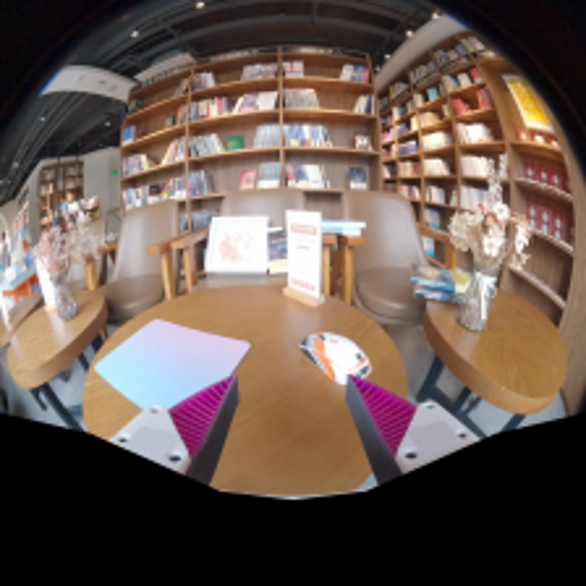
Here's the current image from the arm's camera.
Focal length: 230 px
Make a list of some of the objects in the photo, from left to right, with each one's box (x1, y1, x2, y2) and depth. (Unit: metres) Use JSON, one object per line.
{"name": "round wooden side table", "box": [84, 285, 405, 497], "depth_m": 0.239}
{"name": "pastel gradient mouse pad", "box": [94, 319, 251, 408], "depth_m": 0.338}
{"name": "brown leather chair", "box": [99, 201, 181, 322], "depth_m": 0.956}
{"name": "brown leather chair", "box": [196, 188, 303, 288], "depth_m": 1.093}
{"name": "white framed picture", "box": [207, 217, 269, 275], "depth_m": 1.050}
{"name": "book", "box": [225, 136, 243, 152], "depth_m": 1.745}
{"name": "book", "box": [238, 170, 256, 191], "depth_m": 1.950}
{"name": "white table sign", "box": [285, 209, 324, 306], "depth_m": 0.494}
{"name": "brown leather chair", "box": [343, 191, 426, 324], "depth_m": 0.878}
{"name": "book", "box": [348, 167, 366, 191], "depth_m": 1.840}
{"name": "book", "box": [411, 264, 471, 296], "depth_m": 0.580}
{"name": "glass vase", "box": [458, 259, 500, 332], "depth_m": 0.359}

